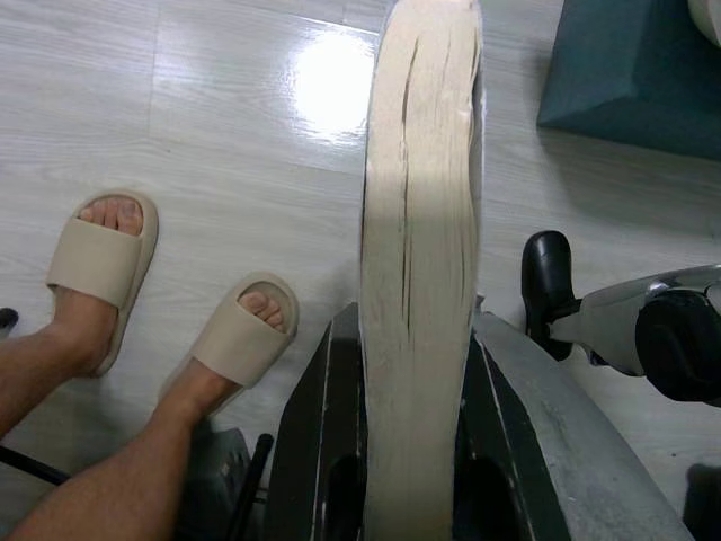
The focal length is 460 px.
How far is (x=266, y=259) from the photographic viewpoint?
63.0 centimetres

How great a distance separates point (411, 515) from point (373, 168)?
0.163 feet

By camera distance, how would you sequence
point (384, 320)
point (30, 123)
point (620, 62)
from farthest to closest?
1. point (30, 123)
2. point (620, 62)
3. point (384, 320)

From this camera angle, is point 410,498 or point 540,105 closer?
point 410,498

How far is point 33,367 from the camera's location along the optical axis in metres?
0.48

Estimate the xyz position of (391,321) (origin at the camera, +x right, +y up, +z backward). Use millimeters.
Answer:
(4, -8, -64)

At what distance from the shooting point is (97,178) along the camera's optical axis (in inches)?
23.78

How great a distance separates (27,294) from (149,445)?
0.928 ft

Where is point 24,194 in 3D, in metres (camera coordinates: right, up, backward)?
(-0.444, 0.094, -0.598)

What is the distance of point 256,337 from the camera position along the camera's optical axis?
605 millimetres

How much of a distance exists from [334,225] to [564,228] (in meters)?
0.33

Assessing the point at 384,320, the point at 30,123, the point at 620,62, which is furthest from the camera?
the point at 30,123

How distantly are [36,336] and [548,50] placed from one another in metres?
0.74

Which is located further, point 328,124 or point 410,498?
point 328,124

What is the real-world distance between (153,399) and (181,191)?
11.59 inches

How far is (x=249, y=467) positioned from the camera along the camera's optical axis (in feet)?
2.09

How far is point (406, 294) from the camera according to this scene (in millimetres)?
64

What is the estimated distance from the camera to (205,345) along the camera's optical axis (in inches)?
23.75

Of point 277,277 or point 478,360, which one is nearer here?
point 478,360

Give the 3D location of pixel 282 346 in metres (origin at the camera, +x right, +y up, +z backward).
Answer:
(-0.111, -0.108, -0.624)

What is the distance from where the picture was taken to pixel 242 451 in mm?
663

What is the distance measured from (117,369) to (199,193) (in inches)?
10.64

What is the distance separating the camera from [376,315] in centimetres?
6.4
